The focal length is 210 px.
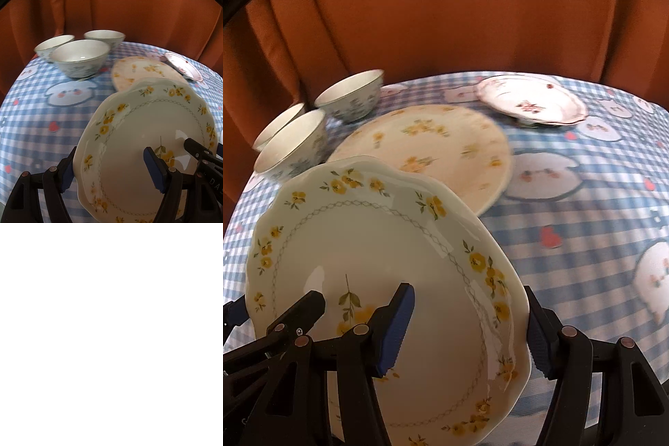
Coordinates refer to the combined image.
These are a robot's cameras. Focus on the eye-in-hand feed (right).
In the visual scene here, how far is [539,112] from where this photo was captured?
274 millimetres

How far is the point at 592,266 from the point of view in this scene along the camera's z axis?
6.10 inches

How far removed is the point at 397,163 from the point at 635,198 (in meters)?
0.300

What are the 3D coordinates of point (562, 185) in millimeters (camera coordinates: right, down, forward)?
(126, -42, 204)

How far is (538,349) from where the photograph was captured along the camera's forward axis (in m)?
0.069

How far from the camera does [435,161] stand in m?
0.227

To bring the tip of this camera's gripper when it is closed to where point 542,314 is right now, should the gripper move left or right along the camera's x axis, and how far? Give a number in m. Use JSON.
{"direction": "right", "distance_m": 0.030}

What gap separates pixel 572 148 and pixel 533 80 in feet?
0.576

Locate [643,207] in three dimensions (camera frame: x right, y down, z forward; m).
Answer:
(0.244, -0.024, 0.177)

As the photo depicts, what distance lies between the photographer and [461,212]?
105mm

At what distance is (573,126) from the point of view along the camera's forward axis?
0.263 m

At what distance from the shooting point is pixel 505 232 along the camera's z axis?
0.183 m

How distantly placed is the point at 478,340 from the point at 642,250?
8.00 inches

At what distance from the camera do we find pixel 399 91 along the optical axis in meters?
0.372

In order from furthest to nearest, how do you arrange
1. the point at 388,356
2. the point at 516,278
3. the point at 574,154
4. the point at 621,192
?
the point at 574,154, the point at 621,192, the point at 516,278, the point at 388,356

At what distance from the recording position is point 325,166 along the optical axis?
0.117 meters

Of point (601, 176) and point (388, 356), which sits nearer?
point (388, 356)

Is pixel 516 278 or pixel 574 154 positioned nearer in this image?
pixel 516 278

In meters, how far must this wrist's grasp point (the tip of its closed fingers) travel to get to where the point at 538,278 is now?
0.072

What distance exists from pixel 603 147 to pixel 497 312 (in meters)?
0.299

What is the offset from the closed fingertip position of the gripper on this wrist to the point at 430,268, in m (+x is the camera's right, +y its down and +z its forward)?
(-0.021, -0.018, -0.006)

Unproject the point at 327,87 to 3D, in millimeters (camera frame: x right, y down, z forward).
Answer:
(-282, -318, 363)

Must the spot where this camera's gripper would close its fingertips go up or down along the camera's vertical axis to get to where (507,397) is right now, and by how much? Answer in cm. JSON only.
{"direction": "down", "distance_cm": 3.8}

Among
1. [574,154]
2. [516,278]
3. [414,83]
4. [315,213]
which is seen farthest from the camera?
[414,83]

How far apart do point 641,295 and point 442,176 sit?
23.8 centimetres

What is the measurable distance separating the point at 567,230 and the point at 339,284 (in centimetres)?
19.9

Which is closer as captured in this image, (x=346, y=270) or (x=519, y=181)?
(x=346, y=270)
